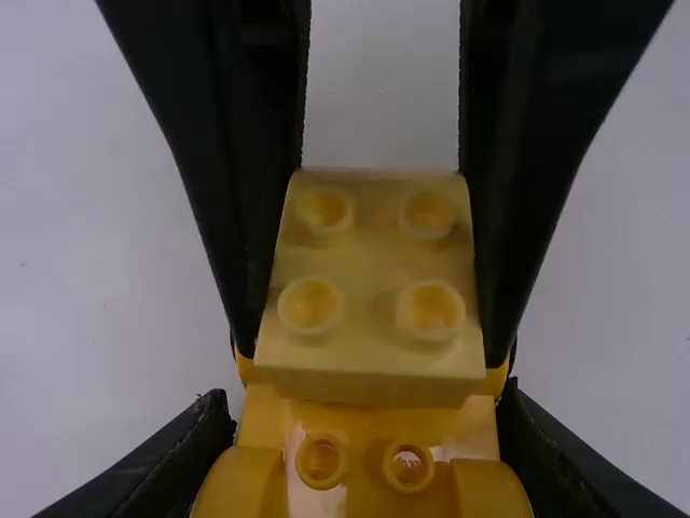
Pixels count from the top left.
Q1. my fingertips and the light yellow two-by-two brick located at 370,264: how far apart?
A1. 1.7 in.

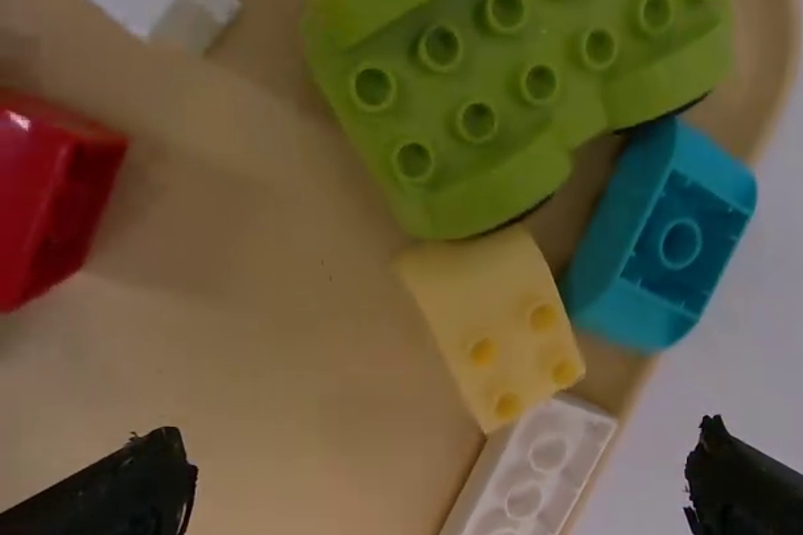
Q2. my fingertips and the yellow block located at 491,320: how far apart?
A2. 1.5 in.

